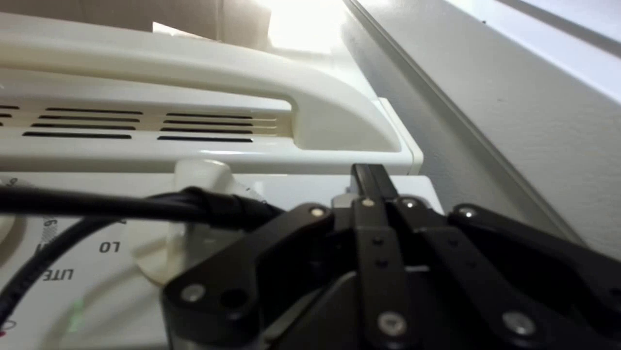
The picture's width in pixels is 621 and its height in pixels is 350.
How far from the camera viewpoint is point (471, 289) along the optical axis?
78 millimetres

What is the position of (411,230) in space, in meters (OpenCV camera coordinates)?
(0.031, 0.017, 0.110)

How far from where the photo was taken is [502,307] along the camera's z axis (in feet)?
0.24

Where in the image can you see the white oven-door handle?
[339,112]

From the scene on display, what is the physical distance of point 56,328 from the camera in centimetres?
13.0

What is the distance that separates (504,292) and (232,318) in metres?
0.06

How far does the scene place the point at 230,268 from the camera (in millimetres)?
90

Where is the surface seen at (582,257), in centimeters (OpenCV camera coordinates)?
(7.3, 2.2, 9.6)

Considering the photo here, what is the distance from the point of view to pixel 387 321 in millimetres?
69

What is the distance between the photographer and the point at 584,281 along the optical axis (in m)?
0.09

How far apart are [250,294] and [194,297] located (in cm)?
1.2

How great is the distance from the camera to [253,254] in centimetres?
9.5

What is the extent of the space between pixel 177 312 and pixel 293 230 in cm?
4.1

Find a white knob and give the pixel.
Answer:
[204,175]

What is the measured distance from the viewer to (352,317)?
7.6 cm

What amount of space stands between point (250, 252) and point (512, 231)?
7.9cm

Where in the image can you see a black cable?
[218,209]
